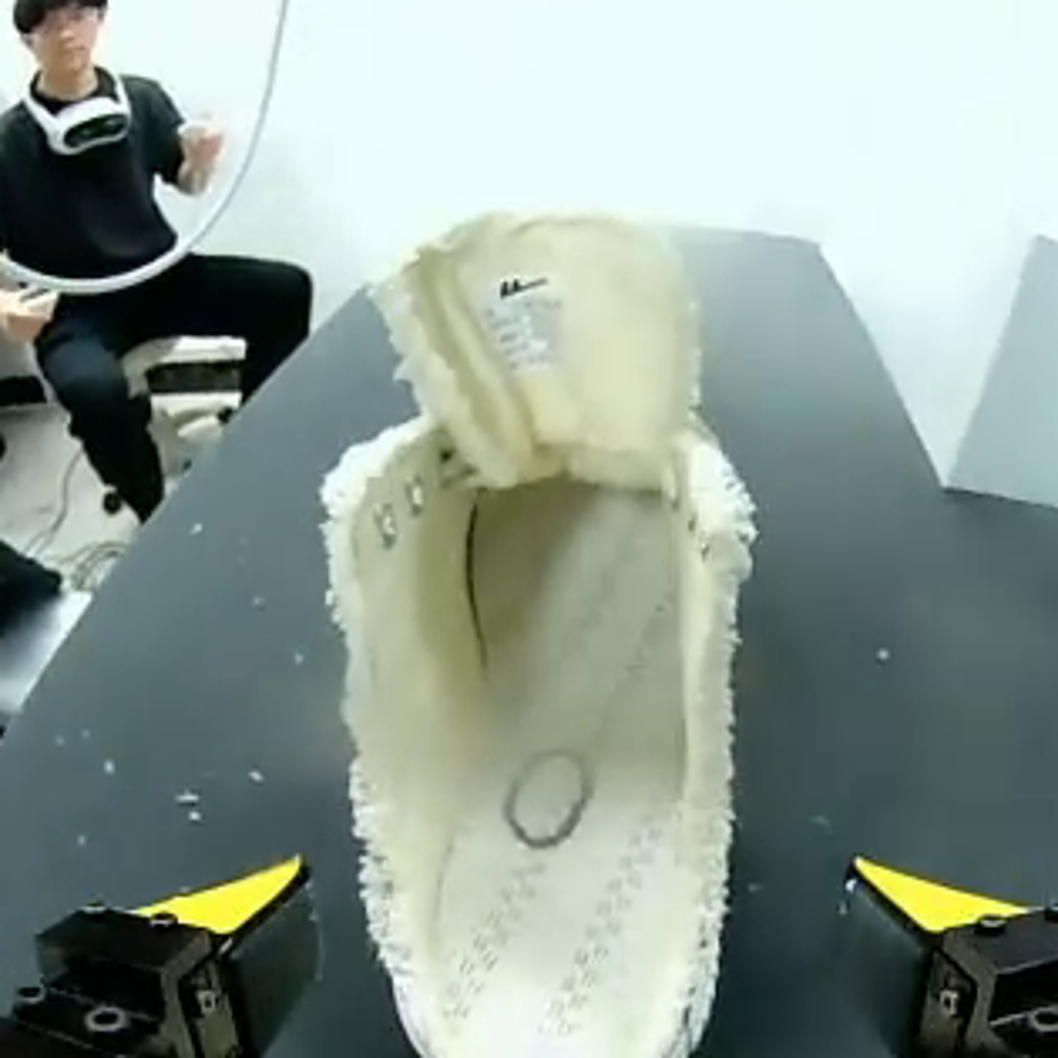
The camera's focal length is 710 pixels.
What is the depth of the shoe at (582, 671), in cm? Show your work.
Actual span ≈ 7.8 cm
Edges: (347, 671), (730, 671)
Span in pixels = 730 − 347 = 383 px
Depth = focal length × actual span ÷ span in pixels = 710 × 7.8 ÷ 383 = 14.5 cm
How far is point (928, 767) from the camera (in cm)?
21.7
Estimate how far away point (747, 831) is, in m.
0.20
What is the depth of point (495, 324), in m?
0.19
